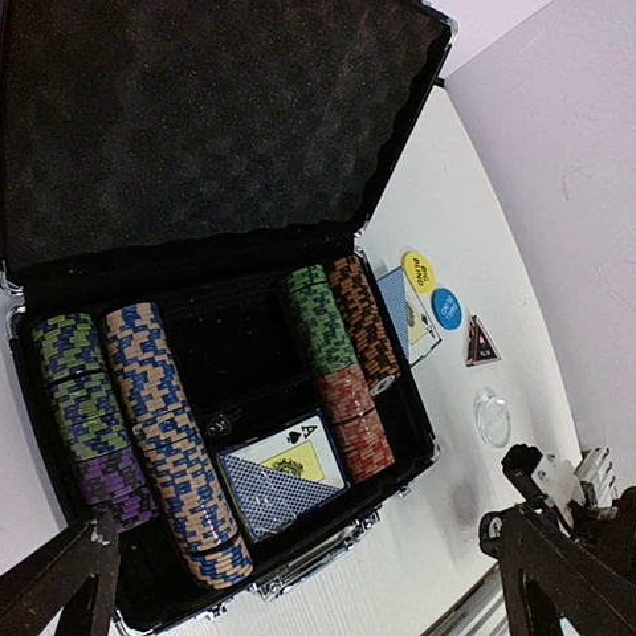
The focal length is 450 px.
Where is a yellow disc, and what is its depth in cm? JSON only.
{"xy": [416, 265], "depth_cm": 49.8}
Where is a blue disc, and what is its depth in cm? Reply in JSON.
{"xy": [445, 304], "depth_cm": 51.0}
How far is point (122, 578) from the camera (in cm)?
21.9
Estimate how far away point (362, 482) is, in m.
0.33
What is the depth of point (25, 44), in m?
0.15
